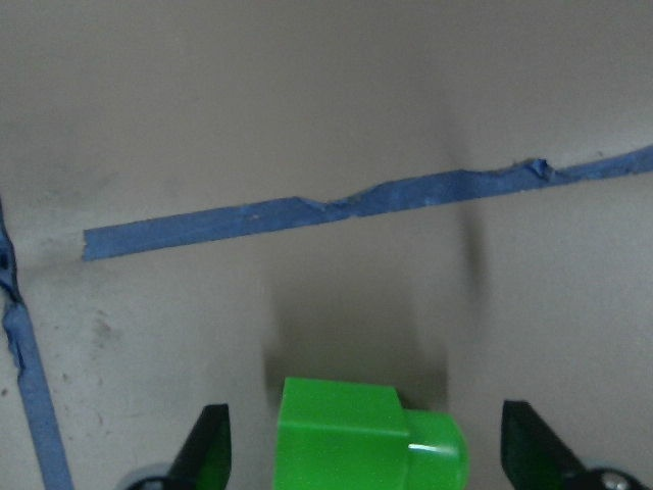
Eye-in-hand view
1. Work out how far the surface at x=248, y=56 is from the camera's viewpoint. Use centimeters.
14.9
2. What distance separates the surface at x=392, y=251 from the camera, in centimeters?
15.8
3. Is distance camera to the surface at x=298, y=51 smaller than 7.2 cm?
No
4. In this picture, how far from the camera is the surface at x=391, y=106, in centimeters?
15.1
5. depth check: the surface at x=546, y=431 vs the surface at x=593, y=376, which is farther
surface at x=593, y=376
